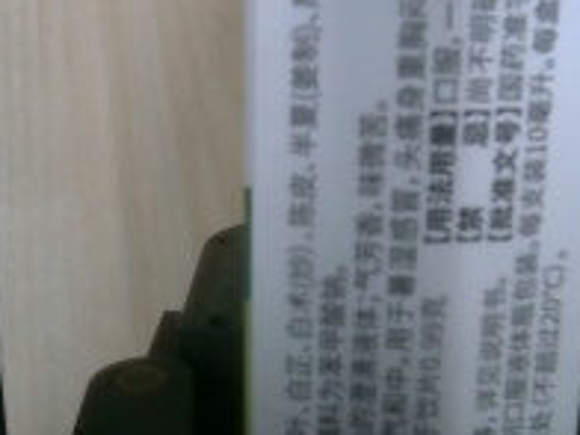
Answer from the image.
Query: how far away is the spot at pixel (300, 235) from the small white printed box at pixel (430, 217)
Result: 1.2 cm
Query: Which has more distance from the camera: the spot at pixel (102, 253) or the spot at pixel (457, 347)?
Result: The spot at pixel (102, 253)
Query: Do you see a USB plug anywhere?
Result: No
